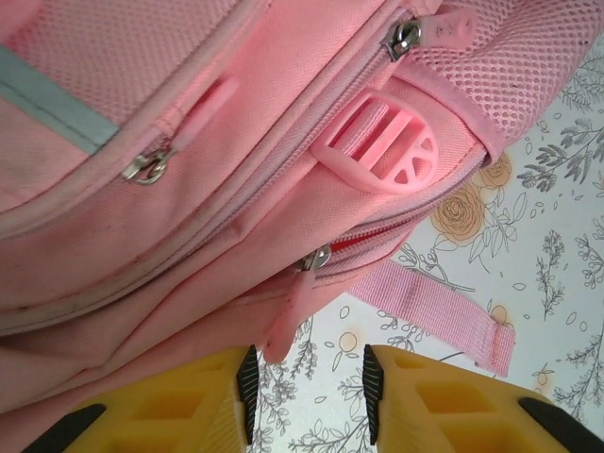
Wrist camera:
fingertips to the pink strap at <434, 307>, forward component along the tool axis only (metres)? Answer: Approx. 0.084 m.
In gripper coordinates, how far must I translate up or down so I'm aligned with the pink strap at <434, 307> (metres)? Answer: 0.048 m down.
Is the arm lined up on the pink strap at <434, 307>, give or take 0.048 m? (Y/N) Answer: N
